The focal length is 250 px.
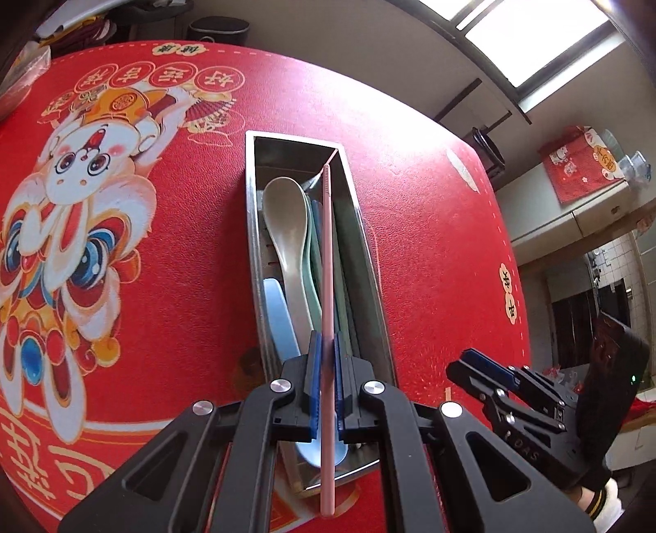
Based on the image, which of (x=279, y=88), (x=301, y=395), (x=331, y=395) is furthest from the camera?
(x=279, y=88)

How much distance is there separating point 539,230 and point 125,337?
6.102 feet

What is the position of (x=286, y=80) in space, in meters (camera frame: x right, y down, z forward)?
(-0.059, -0.289, 0.297)

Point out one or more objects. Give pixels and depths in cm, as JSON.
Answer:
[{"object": "pink chopstick", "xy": [326, 262], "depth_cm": 14.7}, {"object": "metal tray", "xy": [367, 264], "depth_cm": 19.6}]

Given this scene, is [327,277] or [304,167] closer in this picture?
[327,277]

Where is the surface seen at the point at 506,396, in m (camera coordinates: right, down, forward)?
(0.126, 0.086, 0.127)

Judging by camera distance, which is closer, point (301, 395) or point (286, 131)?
point (301, 395)

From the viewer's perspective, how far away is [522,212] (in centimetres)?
129.7

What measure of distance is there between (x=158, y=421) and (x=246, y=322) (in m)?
0.105

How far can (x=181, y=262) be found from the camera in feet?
0.564

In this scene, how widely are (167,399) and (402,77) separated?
4.548 ft

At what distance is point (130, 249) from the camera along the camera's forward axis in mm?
154

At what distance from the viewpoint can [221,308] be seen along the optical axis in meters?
0.175

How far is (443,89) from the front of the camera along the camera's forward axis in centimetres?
94.8

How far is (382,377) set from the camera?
18.0cm

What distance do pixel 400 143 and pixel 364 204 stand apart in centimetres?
17.5

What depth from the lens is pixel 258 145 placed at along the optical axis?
0.653 ft

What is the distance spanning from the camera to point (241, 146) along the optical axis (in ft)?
0.746
